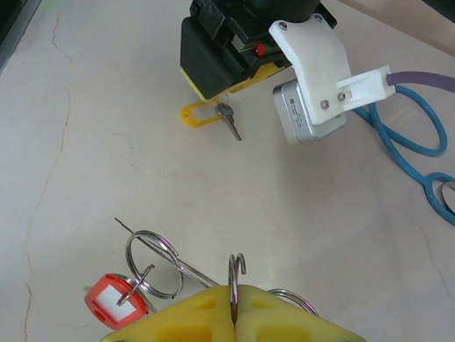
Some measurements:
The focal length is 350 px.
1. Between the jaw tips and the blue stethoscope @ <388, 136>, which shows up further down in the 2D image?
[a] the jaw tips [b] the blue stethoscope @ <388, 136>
a
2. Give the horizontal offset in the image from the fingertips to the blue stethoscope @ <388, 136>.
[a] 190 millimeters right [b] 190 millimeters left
a
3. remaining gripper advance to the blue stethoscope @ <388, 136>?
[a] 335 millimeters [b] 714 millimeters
a
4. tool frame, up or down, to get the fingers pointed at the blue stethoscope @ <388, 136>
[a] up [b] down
b
